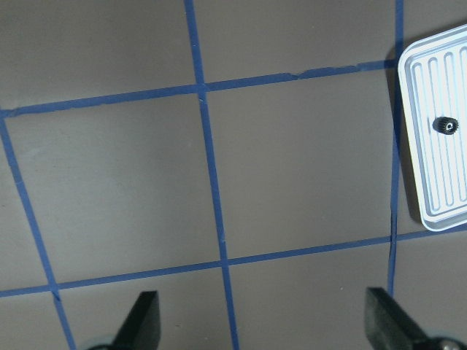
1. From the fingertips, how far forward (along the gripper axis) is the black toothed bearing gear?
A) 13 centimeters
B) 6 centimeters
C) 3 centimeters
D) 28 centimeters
D
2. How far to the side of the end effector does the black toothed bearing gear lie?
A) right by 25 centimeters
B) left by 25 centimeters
A
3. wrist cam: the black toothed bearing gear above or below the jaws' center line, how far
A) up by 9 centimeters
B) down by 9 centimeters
A
